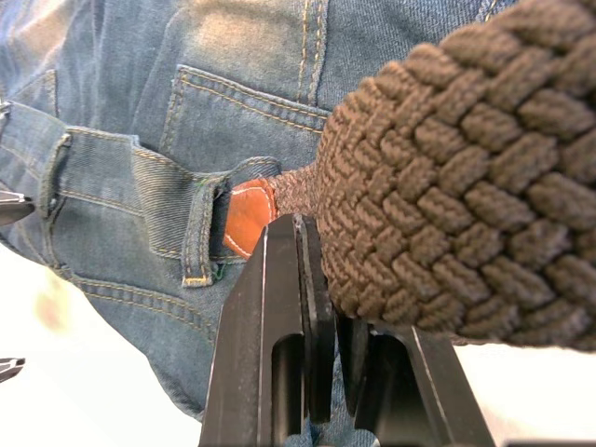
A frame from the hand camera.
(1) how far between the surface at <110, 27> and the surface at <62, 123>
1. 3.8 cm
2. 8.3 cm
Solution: 2
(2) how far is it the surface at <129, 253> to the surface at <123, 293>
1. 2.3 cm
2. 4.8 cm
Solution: 1
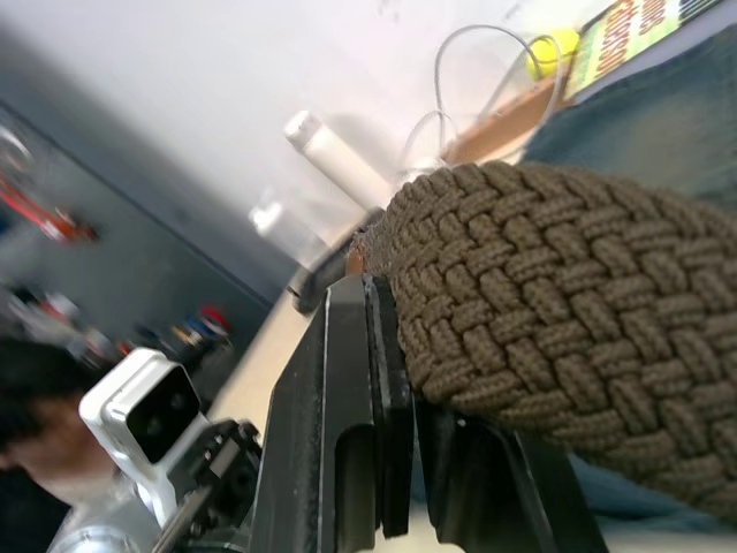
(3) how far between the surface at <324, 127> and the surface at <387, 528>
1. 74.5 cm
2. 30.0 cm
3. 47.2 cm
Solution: 1
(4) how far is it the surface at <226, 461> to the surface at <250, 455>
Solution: 1.2 cm
